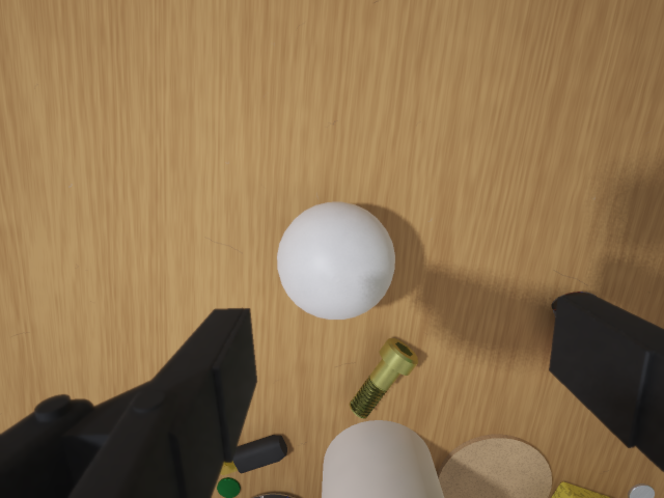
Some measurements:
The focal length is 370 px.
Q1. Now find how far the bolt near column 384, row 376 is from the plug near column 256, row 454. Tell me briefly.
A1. My estimate is 0.114 m.

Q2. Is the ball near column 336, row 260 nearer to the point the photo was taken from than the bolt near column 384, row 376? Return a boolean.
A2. true

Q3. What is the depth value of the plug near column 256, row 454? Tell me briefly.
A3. I'd say 0.266 m.

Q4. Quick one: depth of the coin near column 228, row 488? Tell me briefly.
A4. 0.287 m, roughly.

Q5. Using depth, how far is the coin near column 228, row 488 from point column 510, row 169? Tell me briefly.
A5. approx 0.311 m

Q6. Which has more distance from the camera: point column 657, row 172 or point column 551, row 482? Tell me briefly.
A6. Point column 551, row 482 is the farther one.

